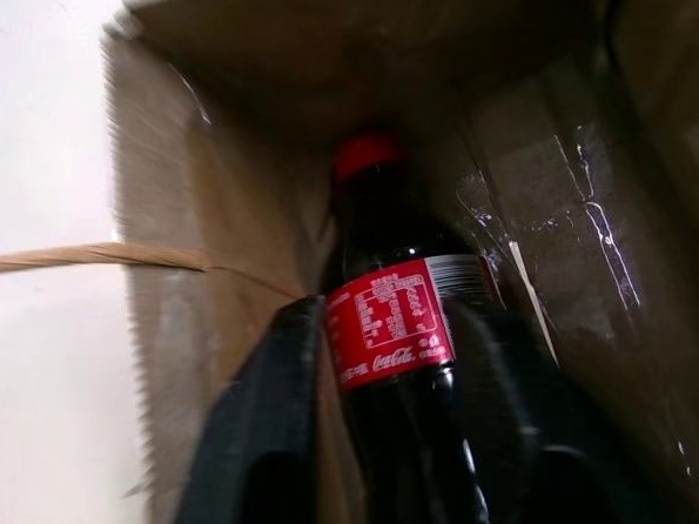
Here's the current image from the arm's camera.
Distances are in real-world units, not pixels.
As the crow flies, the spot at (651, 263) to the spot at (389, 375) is 8.9 cm.
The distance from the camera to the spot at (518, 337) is 7.5 cm.
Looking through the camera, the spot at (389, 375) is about 11.5 cm away.
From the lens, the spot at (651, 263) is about 14.0 cm away.
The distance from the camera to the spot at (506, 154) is 16.2 cm.
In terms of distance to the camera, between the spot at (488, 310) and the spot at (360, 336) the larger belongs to the spot at (360, 336).
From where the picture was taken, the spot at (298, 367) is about 6.9 cm away.
